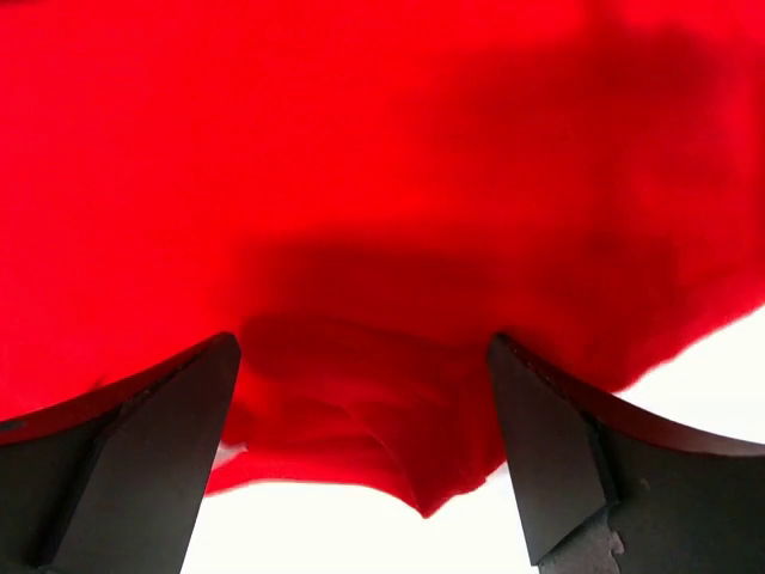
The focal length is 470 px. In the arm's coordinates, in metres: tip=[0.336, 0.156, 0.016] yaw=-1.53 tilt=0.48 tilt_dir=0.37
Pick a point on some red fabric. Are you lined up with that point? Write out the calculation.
Red fabric: pixel (362, 185)
Going straight down, the gripper lands at: (363, 345)
Gap right in the picture ~ 0.000 m
Gap up in the picture ~ 0.050 m
Picture right, in the arm's axes = (cos(yaw), sin(yaw)) = (cos(-1.53), sin(-1.53)) = (0.041, -0.999)
Picture up, in the arm's axes = (-sin(yaw), cos(yaw)) = (0.999, 0.041)
Move = gap right * picture right + gap up * picture up = 0.000 * (0.041, -0.999) + 0.050 * (0.999, 0.041) = (0.050, 0.002) m
Goal = tip + move = (0.336, 0.156) + (0.050, 0.002) = (0.386, 0.158) m
Length of the move = sqrt(0.050**2 + 0.002**2) = 0.050 m
Lined up (within 0.02 m)? 0.050 >= 0.02, so no
